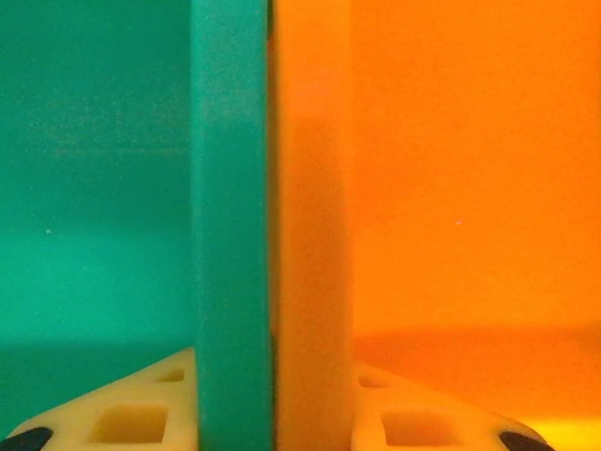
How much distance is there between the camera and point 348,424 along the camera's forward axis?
0.07 metres

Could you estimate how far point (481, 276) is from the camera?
0.15 m

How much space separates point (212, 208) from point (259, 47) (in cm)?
2.2

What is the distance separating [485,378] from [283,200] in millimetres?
116

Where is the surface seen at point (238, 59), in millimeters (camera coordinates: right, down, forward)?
(-8, -22, 62)

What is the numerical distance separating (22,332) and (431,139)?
13.4 cm

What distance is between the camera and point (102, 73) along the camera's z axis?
131mm

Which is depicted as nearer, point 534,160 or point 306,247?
point 306,247

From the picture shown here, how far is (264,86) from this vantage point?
62 millimetres

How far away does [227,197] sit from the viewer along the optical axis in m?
0.06

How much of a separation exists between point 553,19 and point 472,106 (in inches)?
1.43

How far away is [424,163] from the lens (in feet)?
0.47

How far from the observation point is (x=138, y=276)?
0.446 feet

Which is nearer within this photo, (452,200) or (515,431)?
(515,431)

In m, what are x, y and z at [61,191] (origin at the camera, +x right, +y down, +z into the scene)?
(-0.069, -0.010, 0.132)

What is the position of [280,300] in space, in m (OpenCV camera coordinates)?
(-0.003, 0.010, 0.064)

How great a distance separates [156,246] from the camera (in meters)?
0.14

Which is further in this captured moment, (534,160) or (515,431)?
(534,160)

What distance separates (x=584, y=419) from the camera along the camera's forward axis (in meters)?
0.15

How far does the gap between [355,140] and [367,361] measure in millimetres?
66

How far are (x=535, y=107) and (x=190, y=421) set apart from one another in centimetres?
13.5
